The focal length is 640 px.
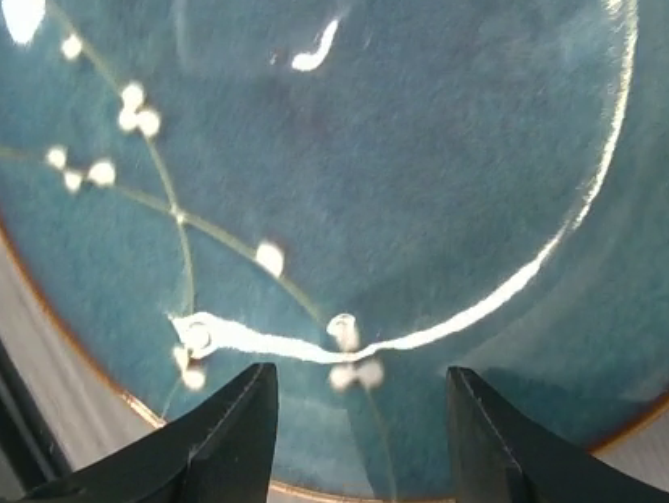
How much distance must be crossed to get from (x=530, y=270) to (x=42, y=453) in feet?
0.740

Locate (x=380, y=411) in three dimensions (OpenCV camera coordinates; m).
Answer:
(0.012, 0.043, 0.166)

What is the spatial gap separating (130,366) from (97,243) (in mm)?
38

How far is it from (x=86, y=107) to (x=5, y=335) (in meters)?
0.118

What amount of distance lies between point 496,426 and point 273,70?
105 mm

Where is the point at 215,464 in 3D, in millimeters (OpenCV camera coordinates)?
(-18, 32, 93)

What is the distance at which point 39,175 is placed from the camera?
0.632ft

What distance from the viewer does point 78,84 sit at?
7.34 inches

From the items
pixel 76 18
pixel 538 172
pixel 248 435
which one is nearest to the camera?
pixel 248 435

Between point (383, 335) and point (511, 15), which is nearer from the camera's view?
point (511, 15)

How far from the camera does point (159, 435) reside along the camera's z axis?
0.100 metres

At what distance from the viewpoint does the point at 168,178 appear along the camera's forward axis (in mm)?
185

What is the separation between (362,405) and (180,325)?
0.195ft

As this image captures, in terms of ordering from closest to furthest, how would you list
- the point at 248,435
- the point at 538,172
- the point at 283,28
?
1. the point at 248,435
2. the point at 538,172
3. the point at 283,28

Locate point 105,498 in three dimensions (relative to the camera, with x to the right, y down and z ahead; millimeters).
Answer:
(-26, 28, 71)

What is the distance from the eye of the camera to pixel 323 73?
157 millimetres

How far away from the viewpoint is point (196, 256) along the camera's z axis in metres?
0.185

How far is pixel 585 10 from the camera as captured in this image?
0.421 feet

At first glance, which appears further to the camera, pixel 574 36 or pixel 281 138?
pixel 281 138

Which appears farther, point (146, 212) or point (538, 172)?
point (146, 212)

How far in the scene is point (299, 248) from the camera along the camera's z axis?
0.169 m

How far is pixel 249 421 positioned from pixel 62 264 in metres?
0.104

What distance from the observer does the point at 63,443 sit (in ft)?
0.844
